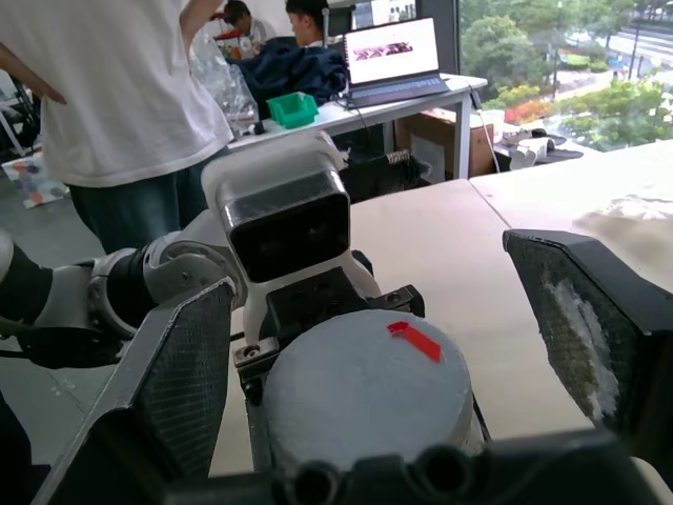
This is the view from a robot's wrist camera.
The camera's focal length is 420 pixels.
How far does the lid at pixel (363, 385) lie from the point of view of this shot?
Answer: It's 0.088 m away.
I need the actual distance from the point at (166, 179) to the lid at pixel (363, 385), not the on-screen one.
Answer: Straight line: 0.999 m.
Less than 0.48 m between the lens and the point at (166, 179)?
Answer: nope
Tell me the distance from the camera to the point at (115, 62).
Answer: 0.893 m from the camera.
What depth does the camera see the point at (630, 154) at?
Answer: About 0.664 m.
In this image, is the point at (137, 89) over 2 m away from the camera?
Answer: nope
